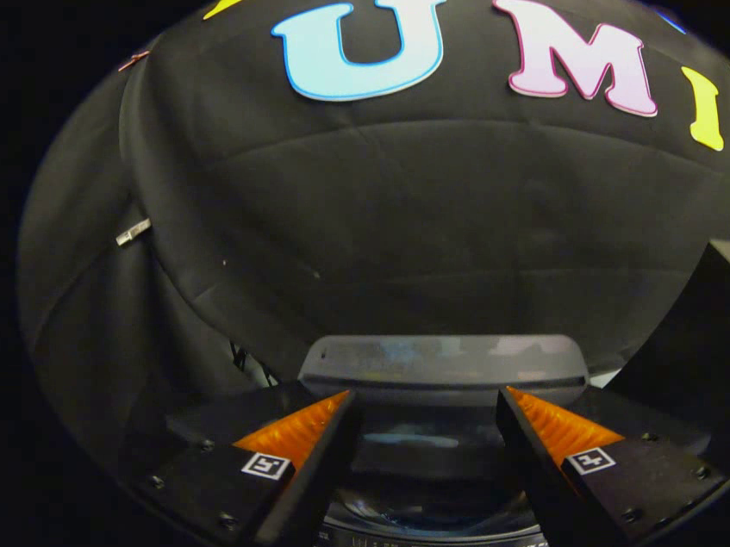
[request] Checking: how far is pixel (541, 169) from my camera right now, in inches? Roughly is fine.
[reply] 16 inches.
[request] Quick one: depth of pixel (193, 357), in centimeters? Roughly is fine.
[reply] 72 centimeters.
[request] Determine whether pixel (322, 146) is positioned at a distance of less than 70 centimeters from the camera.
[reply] Yes.
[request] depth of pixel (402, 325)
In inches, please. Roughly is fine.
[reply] 27 inches.
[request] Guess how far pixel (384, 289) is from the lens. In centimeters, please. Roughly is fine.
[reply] 62 centimeters.
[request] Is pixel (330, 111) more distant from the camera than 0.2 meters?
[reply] Yes.
